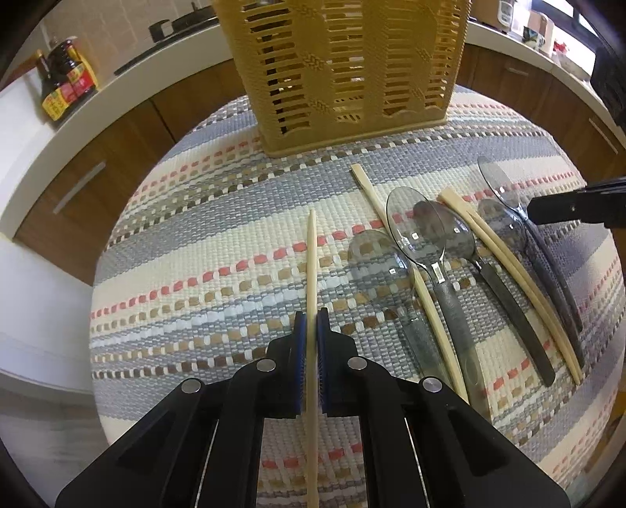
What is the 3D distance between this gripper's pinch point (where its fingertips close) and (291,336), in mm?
33

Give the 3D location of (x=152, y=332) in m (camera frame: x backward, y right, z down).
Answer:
(-0.138, -0.114, 0.053)

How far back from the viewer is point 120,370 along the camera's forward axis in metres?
0.128

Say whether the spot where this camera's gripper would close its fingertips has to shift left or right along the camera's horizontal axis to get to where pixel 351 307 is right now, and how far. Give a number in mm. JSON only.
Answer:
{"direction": "right", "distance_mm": 22}

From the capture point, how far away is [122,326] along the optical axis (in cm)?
14.3

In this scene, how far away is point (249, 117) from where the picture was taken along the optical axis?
8.70 inches

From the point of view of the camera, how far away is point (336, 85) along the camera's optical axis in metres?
0.136

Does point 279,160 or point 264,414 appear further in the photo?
point 279,160

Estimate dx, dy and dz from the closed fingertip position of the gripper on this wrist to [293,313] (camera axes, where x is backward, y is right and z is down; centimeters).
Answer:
(-0.4, -1.1, -0.4)

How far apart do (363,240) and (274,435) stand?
0.128 m

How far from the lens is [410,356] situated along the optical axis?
0.378 ft

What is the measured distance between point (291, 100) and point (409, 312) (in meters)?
0.158

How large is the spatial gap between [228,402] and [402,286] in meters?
0.109

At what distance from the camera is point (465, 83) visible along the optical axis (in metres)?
0.338

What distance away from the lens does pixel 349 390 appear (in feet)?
0.226

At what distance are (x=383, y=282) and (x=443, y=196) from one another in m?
0.079

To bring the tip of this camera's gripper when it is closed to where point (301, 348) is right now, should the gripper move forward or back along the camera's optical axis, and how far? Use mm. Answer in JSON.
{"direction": "back", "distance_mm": 40}

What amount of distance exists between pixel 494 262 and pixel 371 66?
0.159 meters

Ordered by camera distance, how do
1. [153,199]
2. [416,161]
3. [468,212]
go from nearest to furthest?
[468,212]
[416,161]
[153,199]

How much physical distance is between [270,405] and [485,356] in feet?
0.406

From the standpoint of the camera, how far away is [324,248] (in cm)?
14.8

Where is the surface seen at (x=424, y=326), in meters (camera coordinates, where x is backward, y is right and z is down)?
(-0.121, 0.062, 0.038)

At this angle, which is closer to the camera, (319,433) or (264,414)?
(264,414)

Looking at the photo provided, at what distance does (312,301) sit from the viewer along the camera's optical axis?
13.2 centimetres

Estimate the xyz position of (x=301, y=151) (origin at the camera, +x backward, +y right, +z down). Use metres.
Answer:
(-0.184, -0.009, -0.088)

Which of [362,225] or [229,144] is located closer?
[362,225]

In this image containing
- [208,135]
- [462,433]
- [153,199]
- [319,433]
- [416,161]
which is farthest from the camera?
[208,135]
